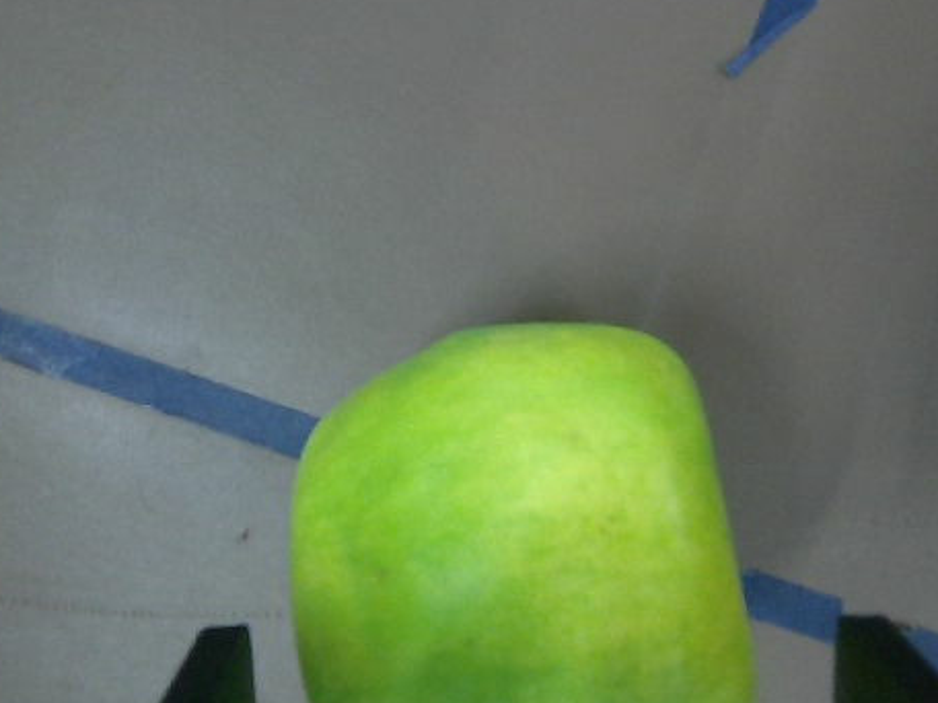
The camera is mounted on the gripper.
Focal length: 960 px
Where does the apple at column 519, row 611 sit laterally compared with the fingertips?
5 millimeters left

